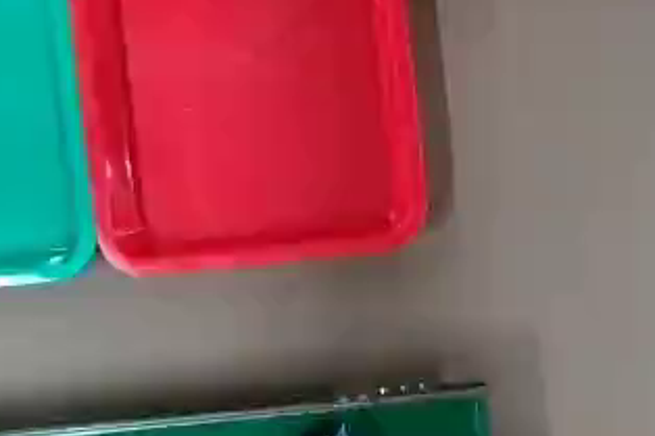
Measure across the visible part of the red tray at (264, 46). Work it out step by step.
Real span ≈ 26.0 cm
Opposite edges: (80, 66), (407, 31)
Span in pixels = √((407 - 80)² + (66 - 31)²) = 329 px
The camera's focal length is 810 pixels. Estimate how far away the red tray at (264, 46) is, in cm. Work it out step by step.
Distance = focal length · real span / span in pixels = 810 · 26.0 / 329 = 64.0 cm
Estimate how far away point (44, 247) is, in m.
0.68
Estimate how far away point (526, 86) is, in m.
0.64
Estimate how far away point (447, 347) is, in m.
0.65
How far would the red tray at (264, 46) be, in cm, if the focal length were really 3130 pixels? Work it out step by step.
Distance = focal length · real span / span in pixels = 3130 · 26.0 / 329 = 247.4 cm
